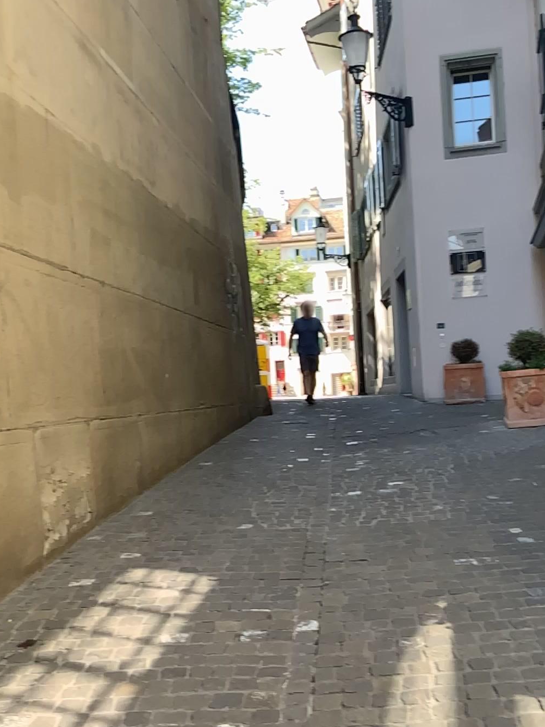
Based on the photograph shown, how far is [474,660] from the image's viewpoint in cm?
293

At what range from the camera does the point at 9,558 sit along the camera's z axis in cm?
414

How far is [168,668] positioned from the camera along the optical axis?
3.08 meters

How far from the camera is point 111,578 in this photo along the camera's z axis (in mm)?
4137

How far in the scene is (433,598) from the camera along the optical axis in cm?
359

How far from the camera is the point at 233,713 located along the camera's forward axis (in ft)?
8.94

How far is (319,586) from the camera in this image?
3.89 meters

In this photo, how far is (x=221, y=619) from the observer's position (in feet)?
11.6
